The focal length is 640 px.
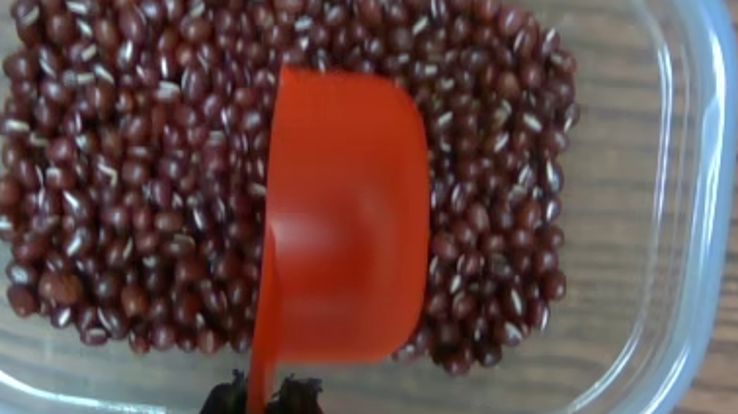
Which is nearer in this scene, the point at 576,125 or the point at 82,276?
the point at 82,276

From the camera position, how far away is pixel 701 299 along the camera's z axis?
21.0 centimetres

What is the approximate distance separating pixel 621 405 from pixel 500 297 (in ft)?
0.249

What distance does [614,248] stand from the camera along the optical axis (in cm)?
20.4

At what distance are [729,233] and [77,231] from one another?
0.190 metres

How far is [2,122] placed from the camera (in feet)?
0.431

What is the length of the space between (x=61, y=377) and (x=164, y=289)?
0.061 metres

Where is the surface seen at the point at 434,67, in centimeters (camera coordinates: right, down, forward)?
(1.5, -3.4, 15.8)

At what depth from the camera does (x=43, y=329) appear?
17.4 cm

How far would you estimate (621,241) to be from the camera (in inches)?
8.06

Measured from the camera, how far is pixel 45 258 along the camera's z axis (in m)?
0.135

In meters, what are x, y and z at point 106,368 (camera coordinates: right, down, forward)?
(-0.077, 0.047, 0.178)

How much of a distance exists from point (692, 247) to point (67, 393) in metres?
0.193

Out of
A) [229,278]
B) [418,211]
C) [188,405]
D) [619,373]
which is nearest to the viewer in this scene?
[418,211]

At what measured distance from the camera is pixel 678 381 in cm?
21.0

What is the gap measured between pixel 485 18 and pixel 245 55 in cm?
5.7

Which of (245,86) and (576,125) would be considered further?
(576,125)

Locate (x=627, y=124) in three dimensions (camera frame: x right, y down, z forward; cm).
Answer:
(7.7, -2.5, 20.3)

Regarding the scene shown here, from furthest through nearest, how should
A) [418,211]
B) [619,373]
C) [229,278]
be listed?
[619,373]
[229,278]
[418,211]

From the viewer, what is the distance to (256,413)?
80 mm

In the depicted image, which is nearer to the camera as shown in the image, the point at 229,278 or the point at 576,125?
the point at 229,278

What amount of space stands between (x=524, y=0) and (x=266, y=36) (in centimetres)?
8.5

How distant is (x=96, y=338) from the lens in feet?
0.457
